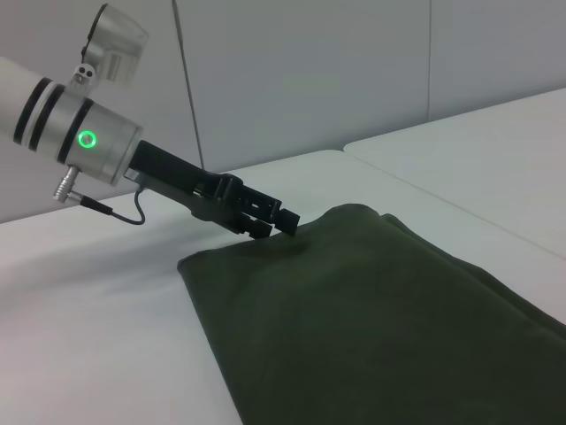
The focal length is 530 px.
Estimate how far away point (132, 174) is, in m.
0.465
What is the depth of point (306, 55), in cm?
75.6
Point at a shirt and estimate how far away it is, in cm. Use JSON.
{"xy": [371, 328], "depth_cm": 40.3}
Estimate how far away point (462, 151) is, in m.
0.741
